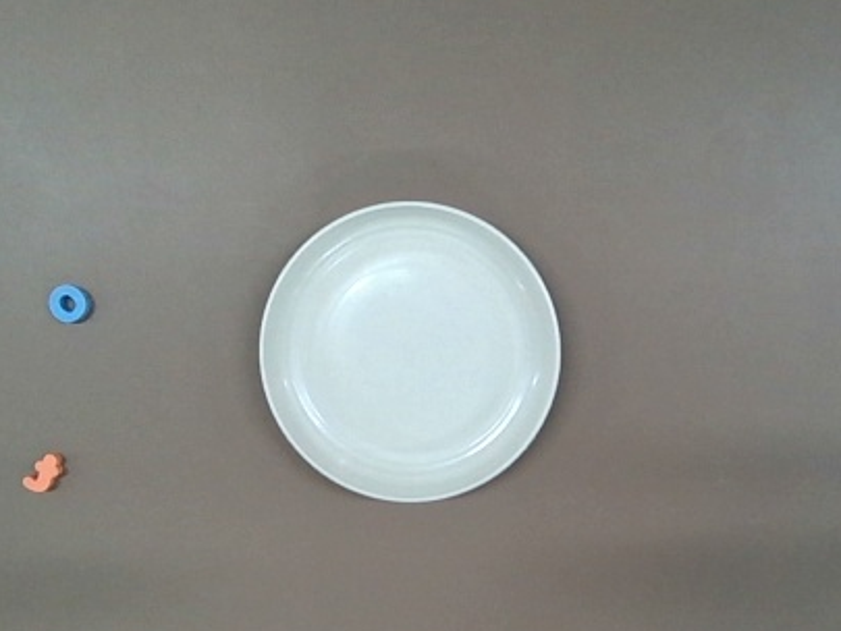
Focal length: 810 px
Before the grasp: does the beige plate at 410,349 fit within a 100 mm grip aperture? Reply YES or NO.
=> NO
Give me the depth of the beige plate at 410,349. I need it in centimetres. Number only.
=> 54.9
